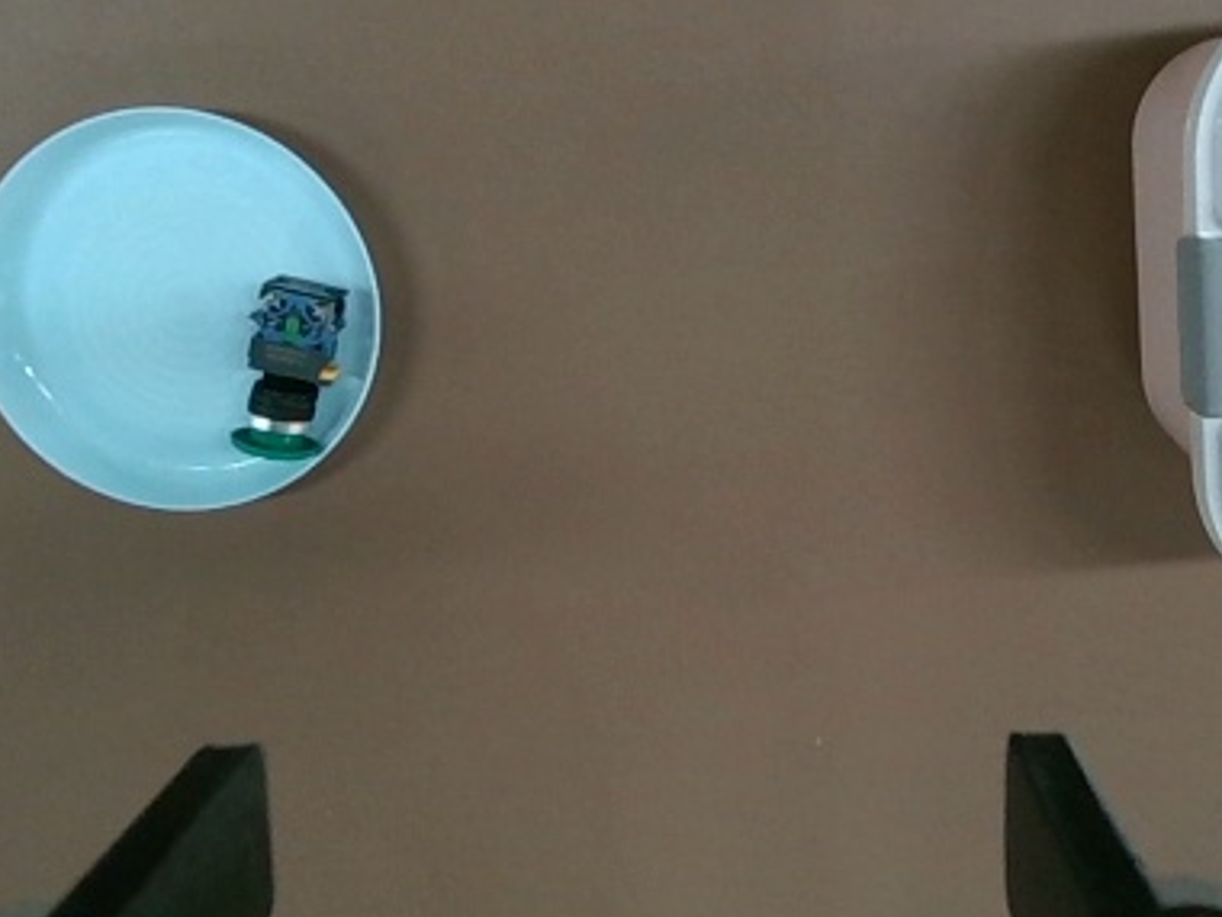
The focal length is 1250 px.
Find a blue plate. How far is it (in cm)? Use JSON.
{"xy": [123, 249], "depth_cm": 56.7}
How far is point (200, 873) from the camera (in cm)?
12.9
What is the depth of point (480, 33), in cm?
55.6
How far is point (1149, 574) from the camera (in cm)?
61.5
